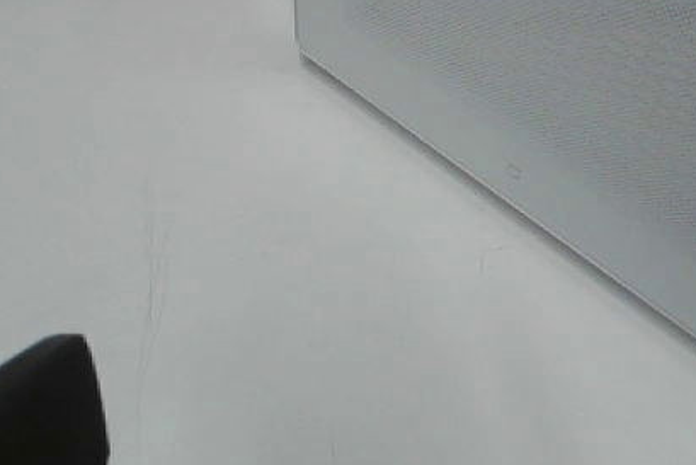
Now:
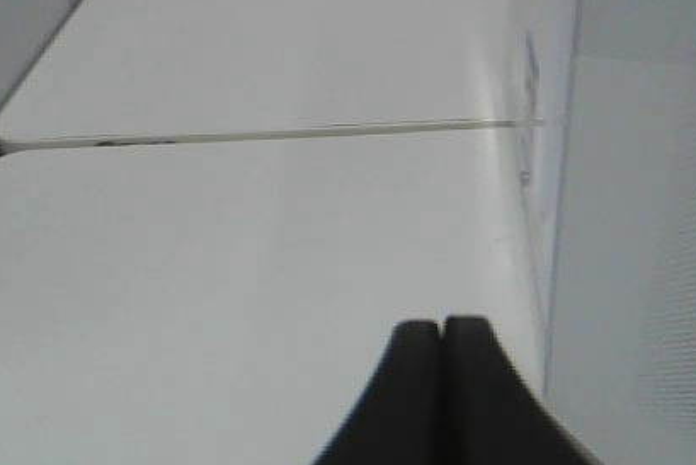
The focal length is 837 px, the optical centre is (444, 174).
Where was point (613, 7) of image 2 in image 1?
out of view
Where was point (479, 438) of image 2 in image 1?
on the gripper
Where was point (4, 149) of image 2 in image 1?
out of view
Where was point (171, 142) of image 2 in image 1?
out of view
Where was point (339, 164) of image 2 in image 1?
out of view
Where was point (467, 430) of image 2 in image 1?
on the gripper
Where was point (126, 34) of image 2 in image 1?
out of view
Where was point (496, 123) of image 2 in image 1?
out of view
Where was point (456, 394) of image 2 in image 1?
on the gripper
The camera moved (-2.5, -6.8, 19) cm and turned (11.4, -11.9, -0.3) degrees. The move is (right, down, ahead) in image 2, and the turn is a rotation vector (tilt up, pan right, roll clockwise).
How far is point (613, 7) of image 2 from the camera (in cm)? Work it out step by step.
Same point in image 1: out of view, so can't triangulate
Estimated depth ≈ 21.6 cm
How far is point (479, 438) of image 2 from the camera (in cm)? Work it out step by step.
Same point in image 1: it moves with the camera, so can't triangulate
Estimated depth ≈ 8.6 cm
